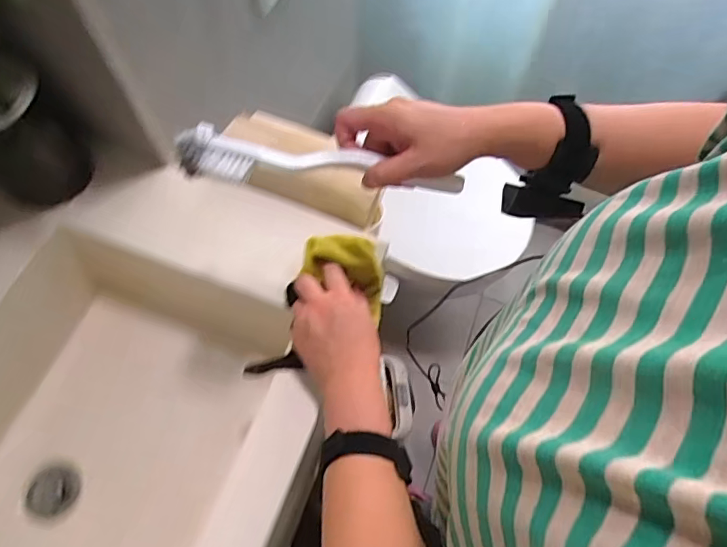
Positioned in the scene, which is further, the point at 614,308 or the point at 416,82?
the point at 416,82

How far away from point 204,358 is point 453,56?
4.099ft

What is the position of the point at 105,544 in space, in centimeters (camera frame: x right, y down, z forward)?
(-31.1, 32.5, 60.2)

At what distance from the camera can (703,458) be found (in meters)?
0.162

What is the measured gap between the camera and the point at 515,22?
4.220ft

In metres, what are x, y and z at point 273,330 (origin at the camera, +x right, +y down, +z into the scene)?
(-0.122, 0.077, 0.674)

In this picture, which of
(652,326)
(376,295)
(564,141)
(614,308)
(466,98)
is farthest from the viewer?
(466,98)

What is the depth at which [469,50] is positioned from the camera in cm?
146.9

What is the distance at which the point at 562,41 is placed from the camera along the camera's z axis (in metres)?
1.231

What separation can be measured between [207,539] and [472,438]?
0.468 m

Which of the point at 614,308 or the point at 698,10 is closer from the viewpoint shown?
the point at 614,308

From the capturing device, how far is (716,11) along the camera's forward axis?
978 millimetres

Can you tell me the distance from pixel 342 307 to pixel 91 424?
407 millimetres

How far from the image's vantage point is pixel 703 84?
1.132 m

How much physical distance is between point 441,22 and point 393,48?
0.634 feet

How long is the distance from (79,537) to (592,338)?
2.141 ft

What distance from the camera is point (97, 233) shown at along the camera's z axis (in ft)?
1.993

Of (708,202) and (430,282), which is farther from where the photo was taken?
(430,282)

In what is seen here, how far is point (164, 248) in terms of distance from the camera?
0.597m

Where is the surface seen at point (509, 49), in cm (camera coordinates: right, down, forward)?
(41.7, -63.7, 138.6)

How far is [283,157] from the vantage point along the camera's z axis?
0.415 m

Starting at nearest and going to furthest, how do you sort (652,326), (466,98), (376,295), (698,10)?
(652,326), (376,295), (698,10), (466,98)

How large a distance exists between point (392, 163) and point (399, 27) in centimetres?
122.5
